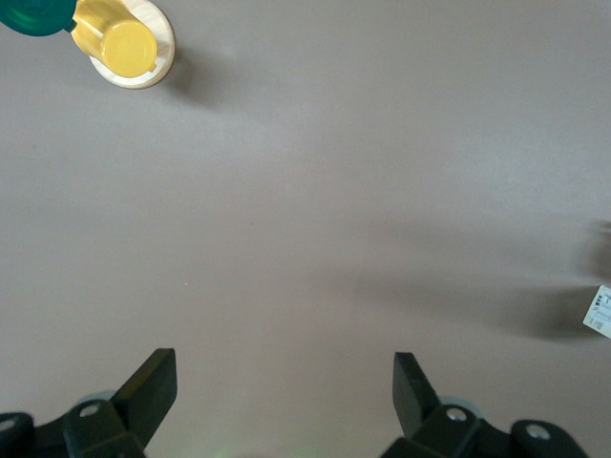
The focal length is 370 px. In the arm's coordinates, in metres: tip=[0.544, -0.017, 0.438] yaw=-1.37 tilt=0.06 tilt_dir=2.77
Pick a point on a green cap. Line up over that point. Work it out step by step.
Green cap: at (36, 18)
Where the gripper would land: (311, 233)
Gap right in the image ≈ -0.228 m
Gap up in the image ≈ 0.228 m
Image right, in the arm's axes = (cos(yaw), sin(yaw)) = (cos(-1.37), sin(-1.37)) = (0.199, -0.980)
Image up, in the arm's axes = (-sin(yaw), cos(yaw)) = (0.980, 0.199)
Move = gap right · image right + gap up · image up = -0.228 · (0.199, -0.980) + 0.228 · (0.980, 0.199) = (0.178, 0.269) m
Goal = tip + move = (0.544, -0.017) + (0.178, 0.269) = (0.722, 0.252) m
Length of the move = √(0.178² + 0.269²) = 0.323 m
Lined up to begin with (within 0.02 m)? 0.323 ≥ 0.02, so no
